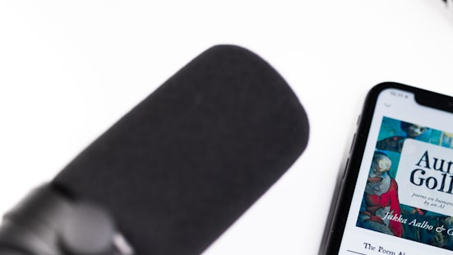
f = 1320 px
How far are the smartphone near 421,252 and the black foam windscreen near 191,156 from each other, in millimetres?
156
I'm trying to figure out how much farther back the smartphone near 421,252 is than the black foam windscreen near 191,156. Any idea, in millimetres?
128
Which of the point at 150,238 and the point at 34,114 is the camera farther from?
point at 34,114
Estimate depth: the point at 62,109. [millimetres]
594
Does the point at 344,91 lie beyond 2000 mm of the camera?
no
